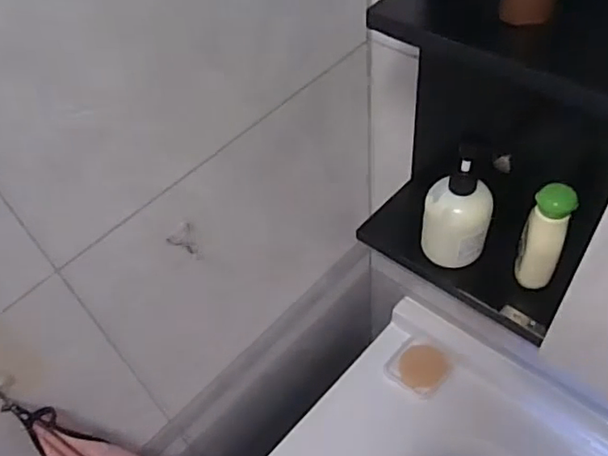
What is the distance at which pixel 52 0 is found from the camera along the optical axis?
37.1cm

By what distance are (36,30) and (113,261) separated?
0.20 m

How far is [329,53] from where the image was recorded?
59.4cm

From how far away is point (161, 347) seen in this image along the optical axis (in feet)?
2.00

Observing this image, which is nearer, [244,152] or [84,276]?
[84,276]

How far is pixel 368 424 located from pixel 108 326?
42.5 centimetres

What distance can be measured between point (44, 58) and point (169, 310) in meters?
0.29

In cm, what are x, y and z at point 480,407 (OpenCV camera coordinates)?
(25.4, 26.0, 76.5)

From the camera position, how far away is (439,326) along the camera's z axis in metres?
0.85

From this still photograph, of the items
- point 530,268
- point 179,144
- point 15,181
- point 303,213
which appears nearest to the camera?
point 15,181

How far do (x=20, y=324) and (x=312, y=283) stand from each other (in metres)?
0.40

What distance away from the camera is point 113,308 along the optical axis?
1.747 ft

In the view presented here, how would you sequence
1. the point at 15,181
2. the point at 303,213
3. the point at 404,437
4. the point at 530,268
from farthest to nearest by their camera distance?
1. the point at 404,437
2. the point at 303,213
3. the point at 530,268
4. the point at 15,181

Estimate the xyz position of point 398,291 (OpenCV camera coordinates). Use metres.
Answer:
(0.155, 0.108, 0.906)

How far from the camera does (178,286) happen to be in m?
0.59

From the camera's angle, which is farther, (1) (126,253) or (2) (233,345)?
(2) (233,345)

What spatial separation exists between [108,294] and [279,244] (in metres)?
0.23

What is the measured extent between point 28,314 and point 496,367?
0.61 metres

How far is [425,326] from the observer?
0.86 metres

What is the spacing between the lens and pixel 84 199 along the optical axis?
1.468ft

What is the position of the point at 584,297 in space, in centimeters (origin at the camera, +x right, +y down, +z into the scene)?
(21.7, 5.5, 42.3)

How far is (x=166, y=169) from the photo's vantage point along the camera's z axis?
0.50m

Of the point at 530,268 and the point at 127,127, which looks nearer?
the point at 127,127
